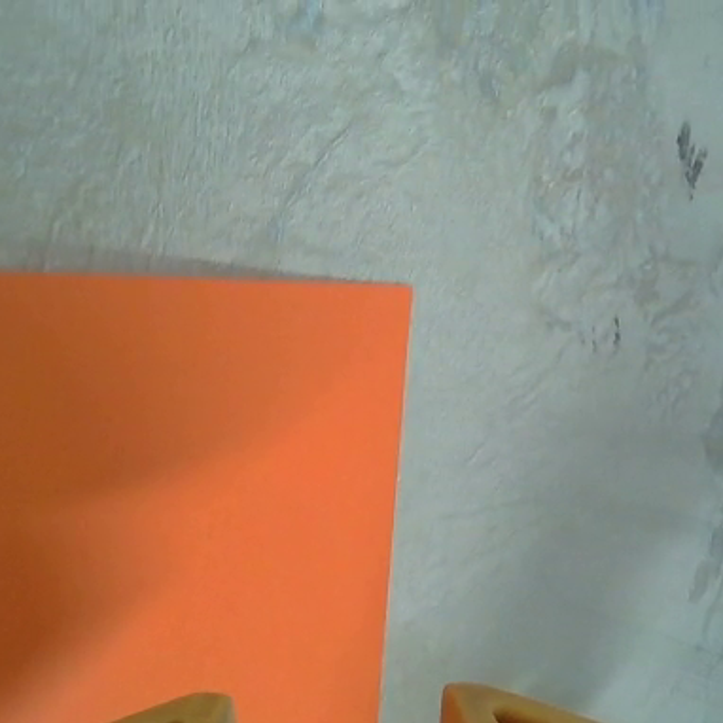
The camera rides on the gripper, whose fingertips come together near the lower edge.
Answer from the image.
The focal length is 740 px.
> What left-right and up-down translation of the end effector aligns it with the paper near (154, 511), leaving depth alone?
left: 28 mm and up: 13 mm
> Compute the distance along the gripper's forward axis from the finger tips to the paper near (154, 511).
29 mm
